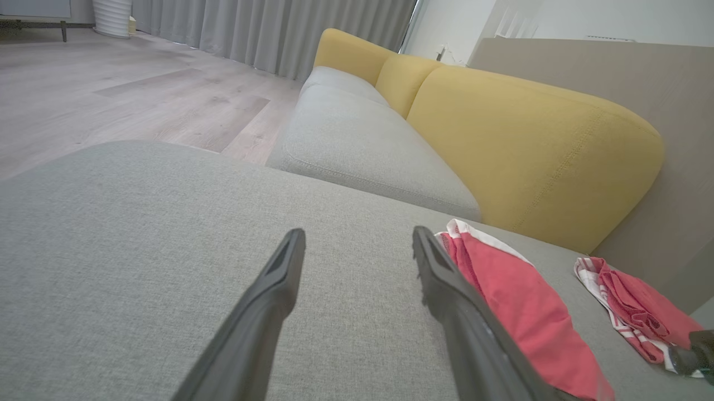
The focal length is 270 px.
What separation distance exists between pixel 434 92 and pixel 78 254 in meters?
1.412

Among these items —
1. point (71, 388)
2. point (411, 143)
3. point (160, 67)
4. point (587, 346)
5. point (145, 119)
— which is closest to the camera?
point (71, 388)

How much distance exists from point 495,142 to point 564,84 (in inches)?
19.29

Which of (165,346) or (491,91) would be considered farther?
(491,91)

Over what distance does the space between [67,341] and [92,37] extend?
326.1 cm

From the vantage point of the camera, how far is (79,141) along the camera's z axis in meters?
0.929

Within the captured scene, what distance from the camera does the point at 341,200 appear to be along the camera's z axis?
409mm

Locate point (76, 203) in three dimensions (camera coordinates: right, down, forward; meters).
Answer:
(-0.265, -0.009, 0.246)

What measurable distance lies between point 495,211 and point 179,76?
7.762 ft

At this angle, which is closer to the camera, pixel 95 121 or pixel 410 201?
pixel 410 201

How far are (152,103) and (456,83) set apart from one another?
1527mm

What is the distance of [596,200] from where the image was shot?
25.25 inches

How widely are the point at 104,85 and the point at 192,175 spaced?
66.81 inches

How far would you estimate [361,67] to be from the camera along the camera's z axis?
8.645 ft

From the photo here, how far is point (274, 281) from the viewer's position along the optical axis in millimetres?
79

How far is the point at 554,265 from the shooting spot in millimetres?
451

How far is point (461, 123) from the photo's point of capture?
101.9 cm

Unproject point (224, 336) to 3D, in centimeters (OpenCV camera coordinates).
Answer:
(-3.0, 2.8, 6.2)

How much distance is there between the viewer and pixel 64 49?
168.1 centimetres

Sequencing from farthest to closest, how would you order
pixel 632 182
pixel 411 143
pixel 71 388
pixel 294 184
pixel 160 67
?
1. pixel 160 67
2. pixel 411 143
3. pixel 632 182
4. pixel 294 184
5. pixel 71 388

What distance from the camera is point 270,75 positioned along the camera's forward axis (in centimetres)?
320.5

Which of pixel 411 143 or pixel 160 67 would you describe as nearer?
pixel 411 143

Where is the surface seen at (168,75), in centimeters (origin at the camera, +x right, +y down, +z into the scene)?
(-135.6, -98.7, 190.3)
